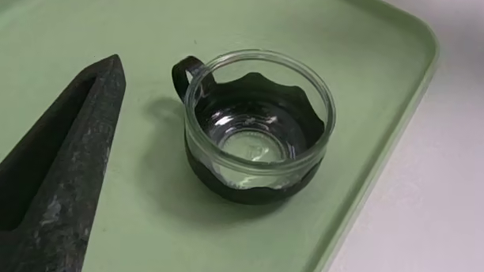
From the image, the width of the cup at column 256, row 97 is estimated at 79 millimetres.
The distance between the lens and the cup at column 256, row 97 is 294 millimetres.
